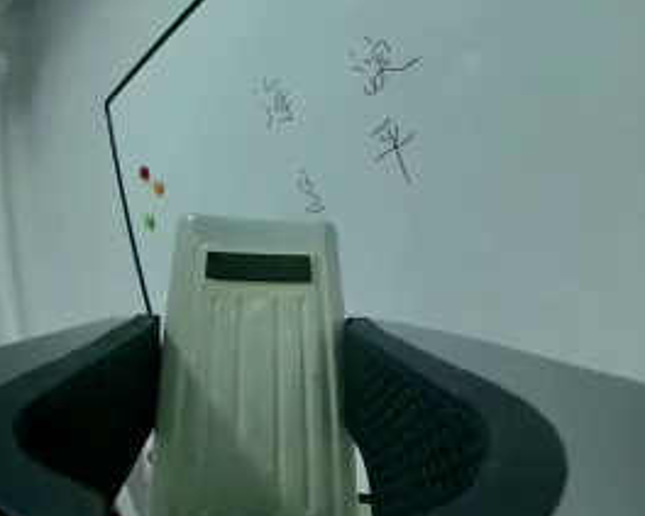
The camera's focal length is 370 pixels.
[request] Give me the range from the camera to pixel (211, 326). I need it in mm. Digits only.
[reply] 103
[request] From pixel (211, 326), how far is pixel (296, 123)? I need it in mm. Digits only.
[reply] 444
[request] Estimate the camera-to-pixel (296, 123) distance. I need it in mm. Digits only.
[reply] 496
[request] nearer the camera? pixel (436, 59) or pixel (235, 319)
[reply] pixel (235, 319)
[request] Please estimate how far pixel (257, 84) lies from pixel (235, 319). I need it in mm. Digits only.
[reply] 504
